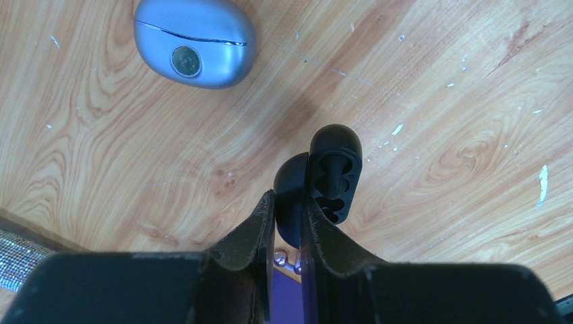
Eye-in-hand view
If you stretched a string from pixel <401, 258> straight to pixel <180, 225>, how long would it be? I need it in cm.
Answer:
Straight line: 18.3cm.
Tell me the distance between the camera and pixel <460, 75>. I need it in cm.
Answer:
The camera is 16.4cm from pixel <460, 75>.
Give the depth of pixel <51, 96> relative to the camera. I need it in cm.
Answer:
19.7cm, roughly.
How far away does pixel <180, 225> sit from the point where this was shot? I need it in cm.
Answer:
Approximately 24.3cm.
Please identify which of pixel <401, 258> and pixel <307, 69> is nearest the camera.
Answer:
Should be pixel <307, 69>.
